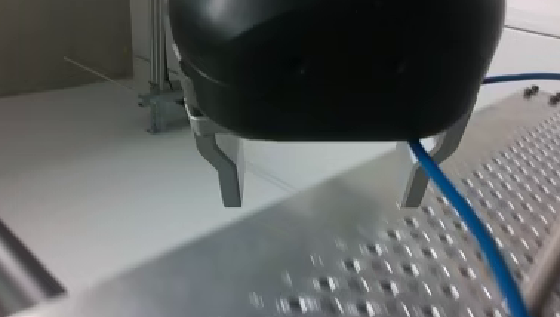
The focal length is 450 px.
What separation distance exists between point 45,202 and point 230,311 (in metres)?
1.388

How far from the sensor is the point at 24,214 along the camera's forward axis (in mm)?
1315

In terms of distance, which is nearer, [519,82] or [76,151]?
[519,82]

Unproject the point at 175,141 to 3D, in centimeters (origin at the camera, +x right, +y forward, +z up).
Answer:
(-42.8, 185.9, 6.9)

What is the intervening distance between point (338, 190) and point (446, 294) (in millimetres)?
93

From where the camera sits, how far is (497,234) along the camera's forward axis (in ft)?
0.819

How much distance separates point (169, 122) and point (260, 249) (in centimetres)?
185.4

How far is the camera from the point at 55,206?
1359 mm

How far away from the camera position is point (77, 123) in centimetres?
191.3

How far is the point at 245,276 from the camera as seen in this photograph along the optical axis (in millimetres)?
193

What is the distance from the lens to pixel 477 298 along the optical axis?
0.198 m

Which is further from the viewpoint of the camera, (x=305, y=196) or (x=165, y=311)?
(x=305, y=196)

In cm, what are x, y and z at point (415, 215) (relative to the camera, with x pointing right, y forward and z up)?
(7.8, 25.8, -3.3)

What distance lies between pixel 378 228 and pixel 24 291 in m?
0.174

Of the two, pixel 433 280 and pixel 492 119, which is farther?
pixel 492 119

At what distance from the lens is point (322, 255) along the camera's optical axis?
213mm

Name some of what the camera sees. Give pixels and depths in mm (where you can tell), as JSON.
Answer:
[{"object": "table", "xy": [384, 280], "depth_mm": 202}, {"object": "cable", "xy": [482, 234]}]

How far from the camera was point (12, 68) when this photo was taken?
6.877 feet
